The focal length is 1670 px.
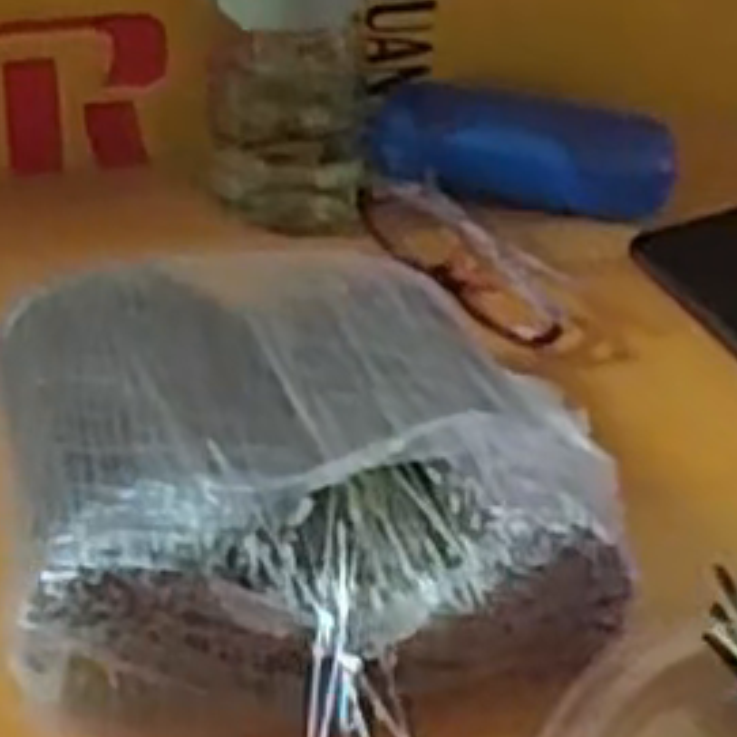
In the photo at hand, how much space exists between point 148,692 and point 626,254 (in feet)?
1.11

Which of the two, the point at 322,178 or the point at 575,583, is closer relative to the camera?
the point at 575,583

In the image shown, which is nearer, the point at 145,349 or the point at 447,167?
the point at 145,349

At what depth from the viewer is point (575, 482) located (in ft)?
1.88

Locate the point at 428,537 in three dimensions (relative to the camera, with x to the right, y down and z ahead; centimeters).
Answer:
(1.9, 5.4, 54.7)

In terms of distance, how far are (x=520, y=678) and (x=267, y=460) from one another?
0.11m

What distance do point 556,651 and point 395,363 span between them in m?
0.12

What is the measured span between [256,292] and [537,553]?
16.4 cm

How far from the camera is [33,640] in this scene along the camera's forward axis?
1.679ft

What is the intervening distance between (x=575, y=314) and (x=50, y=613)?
30.1 centimetres

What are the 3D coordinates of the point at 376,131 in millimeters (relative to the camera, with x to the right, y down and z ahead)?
(4, -114, 797)

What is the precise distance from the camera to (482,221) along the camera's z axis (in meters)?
0.77

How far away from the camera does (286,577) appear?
520 millimetres

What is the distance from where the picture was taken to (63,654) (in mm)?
510

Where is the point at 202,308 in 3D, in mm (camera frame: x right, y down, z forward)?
(-62, -22, 622)

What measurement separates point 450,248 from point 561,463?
0.707 feet

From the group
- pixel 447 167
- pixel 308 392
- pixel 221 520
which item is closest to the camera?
pixel 221 520

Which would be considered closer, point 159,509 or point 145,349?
point 159,509

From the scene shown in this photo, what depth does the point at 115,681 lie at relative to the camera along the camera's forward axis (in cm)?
51.6

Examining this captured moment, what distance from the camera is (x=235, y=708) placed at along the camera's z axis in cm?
52.9

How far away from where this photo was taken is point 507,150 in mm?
772

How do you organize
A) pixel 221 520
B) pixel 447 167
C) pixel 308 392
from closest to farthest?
pixel 221 520 → pixel 308 392 → pixel 447 167

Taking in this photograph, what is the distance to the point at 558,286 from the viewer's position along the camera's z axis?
0.72m
